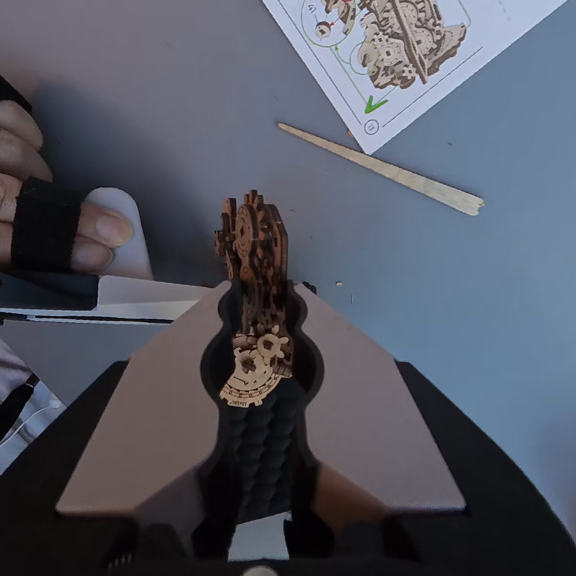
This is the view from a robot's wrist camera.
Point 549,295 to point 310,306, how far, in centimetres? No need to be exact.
About 16 centimetres.
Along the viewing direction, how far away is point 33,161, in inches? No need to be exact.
About 7 inches.
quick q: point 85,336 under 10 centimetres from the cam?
No.
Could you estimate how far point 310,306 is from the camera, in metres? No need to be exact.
About 0.12 metres.
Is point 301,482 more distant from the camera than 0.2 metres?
No.
